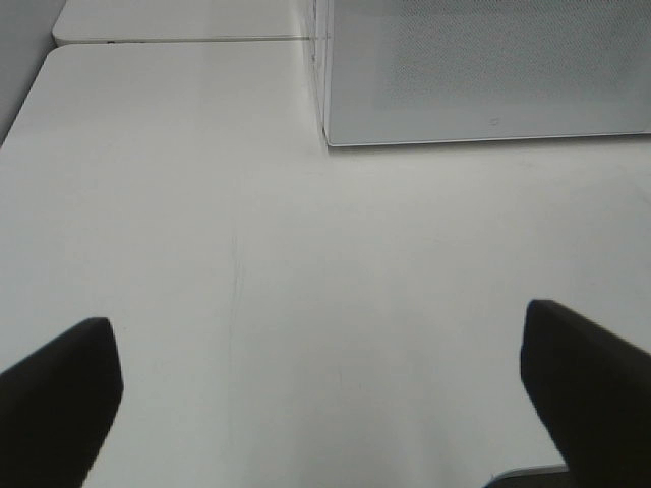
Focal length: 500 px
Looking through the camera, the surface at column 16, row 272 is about 438 mm away.
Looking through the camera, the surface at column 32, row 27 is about 661 mm away.
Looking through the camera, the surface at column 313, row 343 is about 396 mm away.
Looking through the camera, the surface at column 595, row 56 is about 487 mm away.
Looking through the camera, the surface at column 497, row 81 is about 498 mm away.
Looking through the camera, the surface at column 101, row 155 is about 544 mm away.
